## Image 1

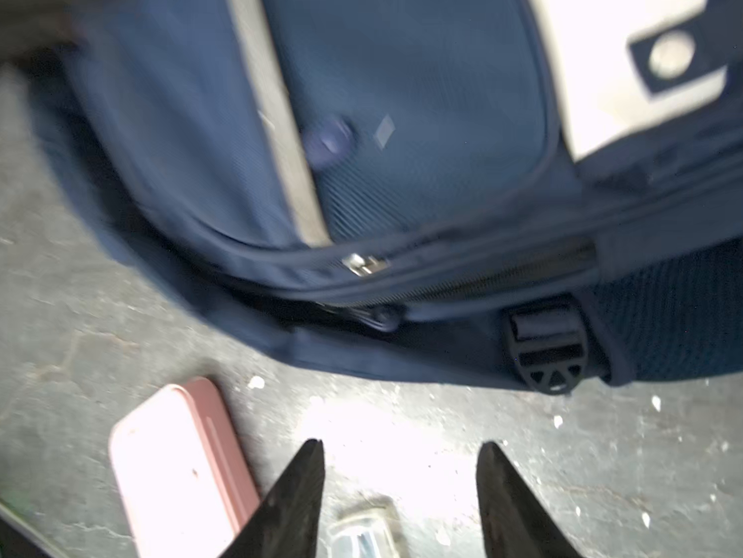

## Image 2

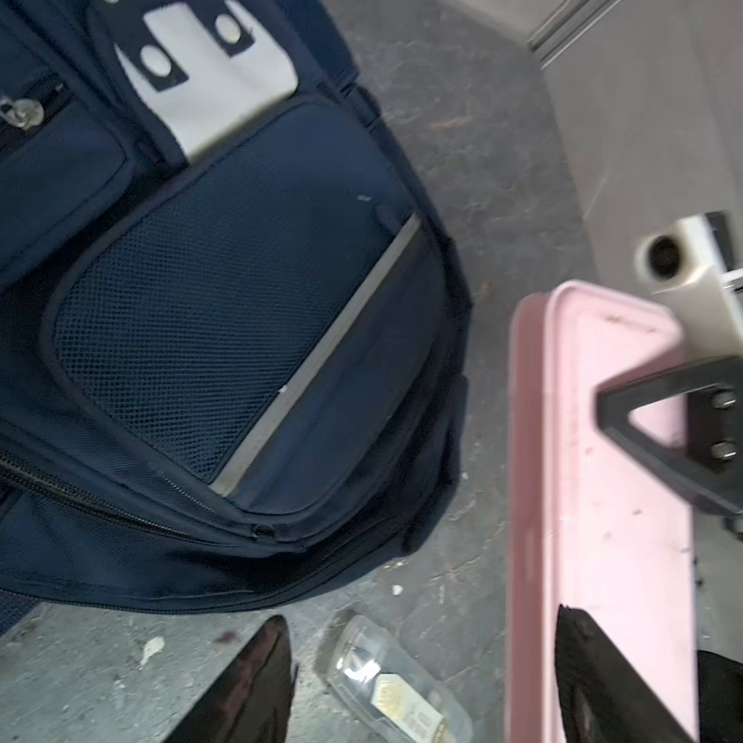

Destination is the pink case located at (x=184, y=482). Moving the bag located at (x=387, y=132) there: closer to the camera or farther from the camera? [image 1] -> farther
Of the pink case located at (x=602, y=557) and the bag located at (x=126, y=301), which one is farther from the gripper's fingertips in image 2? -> bag
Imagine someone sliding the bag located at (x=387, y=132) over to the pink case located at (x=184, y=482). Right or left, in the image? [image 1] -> left
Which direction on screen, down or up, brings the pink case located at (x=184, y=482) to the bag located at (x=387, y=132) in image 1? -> up
